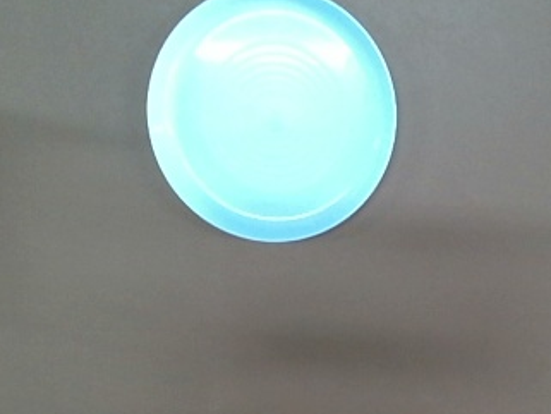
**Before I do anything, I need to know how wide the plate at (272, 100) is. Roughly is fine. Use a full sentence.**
From the image, the width of the plate at (272, 100) is estimated at 19 cm.

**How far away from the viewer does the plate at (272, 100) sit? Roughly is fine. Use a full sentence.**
Measured from the camera, the plate at (272, 100) is 50 cm away.

